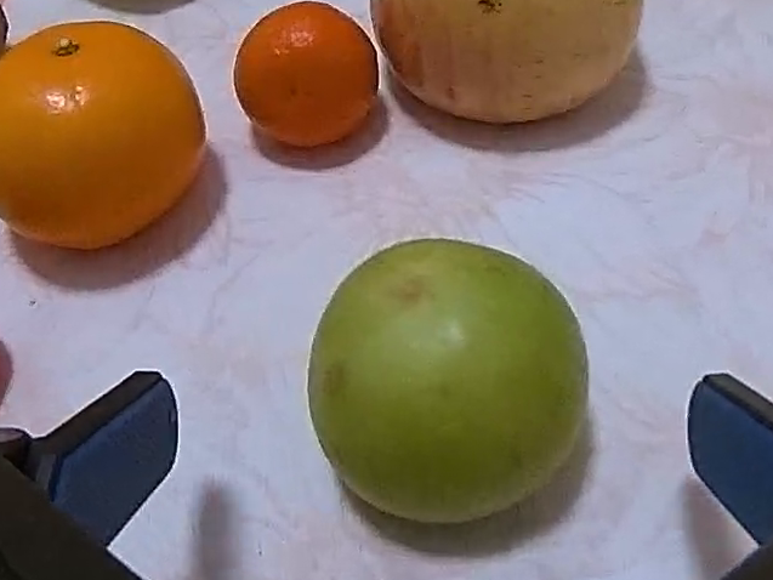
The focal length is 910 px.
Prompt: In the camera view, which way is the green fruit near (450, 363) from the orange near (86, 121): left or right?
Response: right

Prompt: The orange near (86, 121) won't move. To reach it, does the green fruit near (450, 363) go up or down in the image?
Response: up

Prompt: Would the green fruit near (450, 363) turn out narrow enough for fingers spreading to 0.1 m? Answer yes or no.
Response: Yes.

